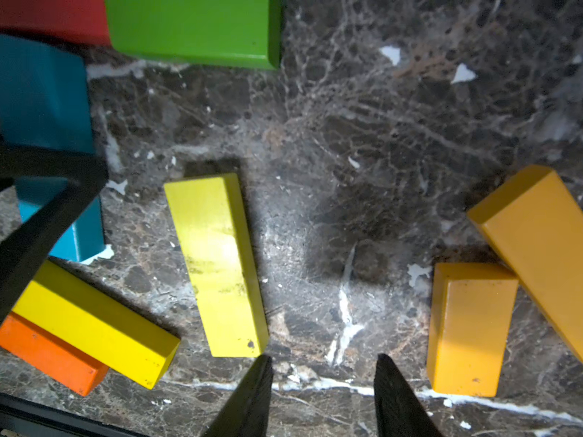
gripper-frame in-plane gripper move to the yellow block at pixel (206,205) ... 2 inches left, then 2 inches up
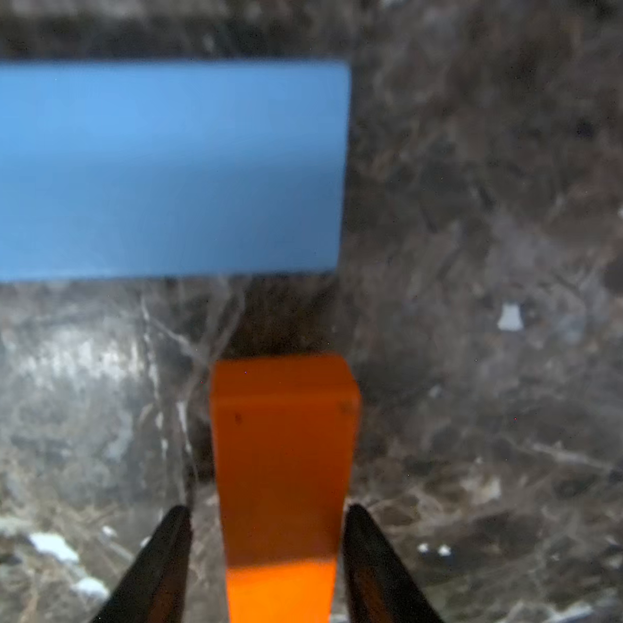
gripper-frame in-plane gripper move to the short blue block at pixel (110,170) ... 1 inch left, then 3 inches up
